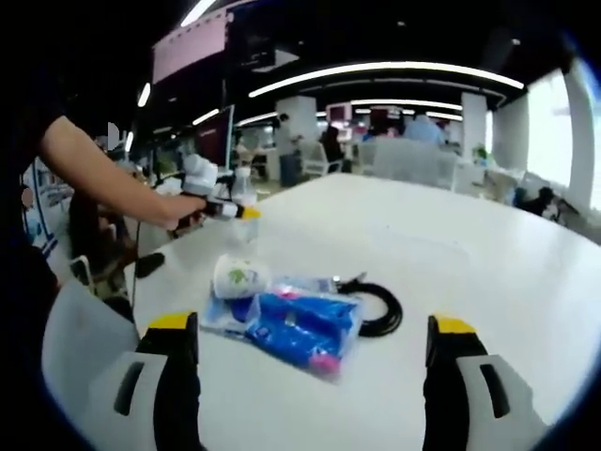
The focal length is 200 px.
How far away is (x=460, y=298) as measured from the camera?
0.259 metres

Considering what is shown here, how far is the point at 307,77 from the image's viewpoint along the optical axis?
3.611 metres

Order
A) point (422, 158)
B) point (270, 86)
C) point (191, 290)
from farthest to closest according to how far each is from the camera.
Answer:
point (270, 86)
point (422, 158)
point (191, 290)

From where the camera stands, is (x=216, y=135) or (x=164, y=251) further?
(x=216, y=135)

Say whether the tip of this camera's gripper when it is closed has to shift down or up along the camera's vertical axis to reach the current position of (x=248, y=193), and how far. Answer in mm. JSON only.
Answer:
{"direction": "up", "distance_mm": 136}

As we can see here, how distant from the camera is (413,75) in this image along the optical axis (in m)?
3.236

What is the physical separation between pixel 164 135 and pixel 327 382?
6.180 metres

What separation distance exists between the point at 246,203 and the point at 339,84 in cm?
562.3

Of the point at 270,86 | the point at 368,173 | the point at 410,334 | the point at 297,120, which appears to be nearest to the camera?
the point at 410,334

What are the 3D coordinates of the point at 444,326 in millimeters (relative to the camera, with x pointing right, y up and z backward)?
(69, -50, -75)

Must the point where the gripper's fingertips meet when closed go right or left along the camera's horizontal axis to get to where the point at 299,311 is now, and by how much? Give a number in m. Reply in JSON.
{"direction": "left", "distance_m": 0.024}

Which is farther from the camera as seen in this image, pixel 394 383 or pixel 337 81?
pixel 337 81

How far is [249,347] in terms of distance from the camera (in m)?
0.228

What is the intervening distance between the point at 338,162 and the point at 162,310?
304.6 centimetres

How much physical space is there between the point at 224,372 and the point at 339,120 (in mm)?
3759

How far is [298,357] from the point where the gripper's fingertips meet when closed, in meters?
0.119

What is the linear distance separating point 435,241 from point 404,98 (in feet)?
19.372

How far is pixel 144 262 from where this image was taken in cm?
37.5

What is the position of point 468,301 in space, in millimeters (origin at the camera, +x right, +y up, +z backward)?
(277, -126, -248)

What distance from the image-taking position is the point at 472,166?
214.0cm

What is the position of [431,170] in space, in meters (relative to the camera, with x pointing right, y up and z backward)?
(0.762, 0.364, -1.040)

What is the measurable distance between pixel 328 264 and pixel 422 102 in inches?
240.39

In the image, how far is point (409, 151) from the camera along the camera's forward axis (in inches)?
43.23

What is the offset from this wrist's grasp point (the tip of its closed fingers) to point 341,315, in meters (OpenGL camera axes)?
(0.028, -0.051, -0.100)

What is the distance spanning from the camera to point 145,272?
358 mm

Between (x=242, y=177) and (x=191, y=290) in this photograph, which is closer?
(x=191, y=290)

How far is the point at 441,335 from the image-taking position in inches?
2.70
